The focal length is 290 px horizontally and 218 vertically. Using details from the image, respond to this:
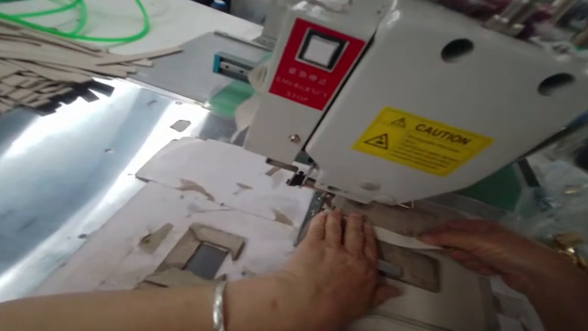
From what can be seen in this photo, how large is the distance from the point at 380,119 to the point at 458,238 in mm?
222

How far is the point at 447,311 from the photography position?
28.7cm

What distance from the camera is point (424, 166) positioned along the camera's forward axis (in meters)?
0.186

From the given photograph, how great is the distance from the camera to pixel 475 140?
165 mm

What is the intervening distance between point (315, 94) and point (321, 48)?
32 millimetres

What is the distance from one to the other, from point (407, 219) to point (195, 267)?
255mm

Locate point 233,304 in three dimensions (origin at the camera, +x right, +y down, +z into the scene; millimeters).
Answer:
(-39, 119, 181)

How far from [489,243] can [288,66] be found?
268 millimetres

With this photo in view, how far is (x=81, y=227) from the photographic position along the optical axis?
25.0cm

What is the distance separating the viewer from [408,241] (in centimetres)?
32.9

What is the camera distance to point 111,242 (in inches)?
9.64

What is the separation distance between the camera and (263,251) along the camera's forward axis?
28.3cm

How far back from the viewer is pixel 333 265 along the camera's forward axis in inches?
9.21

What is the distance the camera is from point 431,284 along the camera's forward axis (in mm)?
305

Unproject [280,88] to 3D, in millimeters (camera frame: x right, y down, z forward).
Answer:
(-8, -60, 173)

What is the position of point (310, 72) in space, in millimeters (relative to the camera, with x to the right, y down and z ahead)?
(8, -67, 160)
